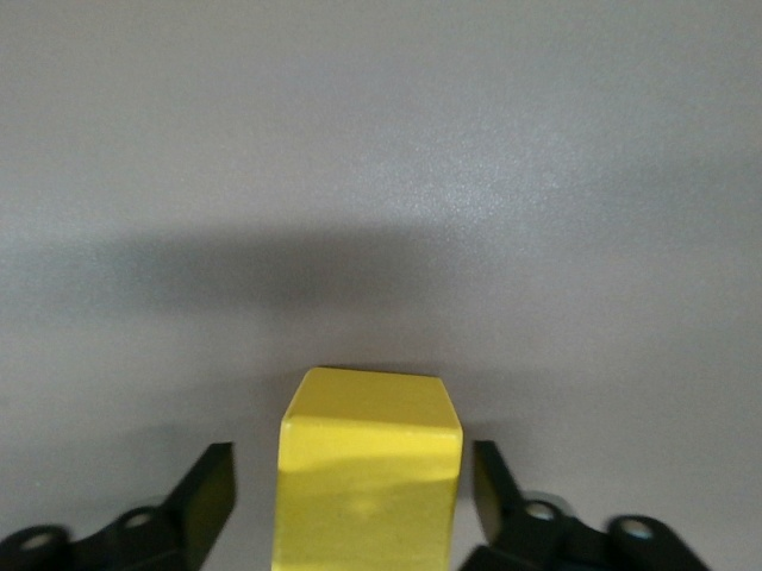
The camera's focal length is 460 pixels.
How far off is the yellow block from whoever took this picture? Tell me briefly.
I'd say 125 millimetres.
